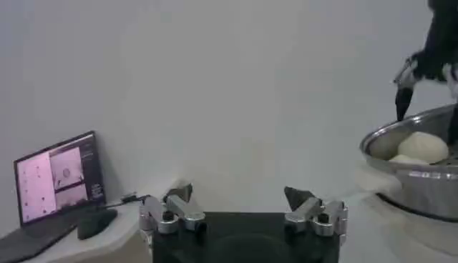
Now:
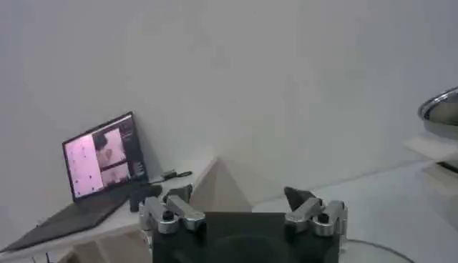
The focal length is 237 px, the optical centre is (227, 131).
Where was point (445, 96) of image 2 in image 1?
[383, 130]
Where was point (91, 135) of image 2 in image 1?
[48, 153]
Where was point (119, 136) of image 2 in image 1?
[79, 155]
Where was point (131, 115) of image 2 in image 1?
[93, 134]
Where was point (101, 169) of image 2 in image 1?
[56, 191]
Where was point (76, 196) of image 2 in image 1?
[24, 220]
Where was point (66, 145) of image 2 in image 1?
[19, 164]
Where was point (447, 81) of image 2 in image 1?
[392, 114]
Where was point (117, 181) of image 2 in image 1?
[73, 203]
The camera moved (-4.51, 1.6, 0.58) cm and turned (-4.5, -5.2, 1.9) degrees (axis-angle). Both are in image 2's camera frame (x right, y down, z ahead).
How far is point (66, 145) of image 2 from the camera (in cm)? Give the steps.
In image 1: (19, 164)
Lens distortion: small
Without the rotation = (19, 164) rotated by (4.5, 5.2, -1.9) degrees = (57, 150)
Parallax in x = 57 - 66 = -9 px, too small to triangulate
Depth by eye ≈ 94.8 cm
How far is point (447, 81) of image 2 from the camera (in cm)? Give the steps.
In image 1: (392, 114)
Lens distortion: small
Without the rotation = (392, 114) rotated by (4.5, 5.2, -1.9) degrees = (427, 87)
Parallax in x = 427 - 447 = -20 px
Pixels from centre = 427 - 227 = 200 px
Depth = (focal length · move right - pixels from centre · move ahead) / parallax = (237 · (-4.51) - 200 · 0.58) / (-20) = (-1068.87 - 116) / (-20) = -1184.87 / (-20) = 59.2 cm
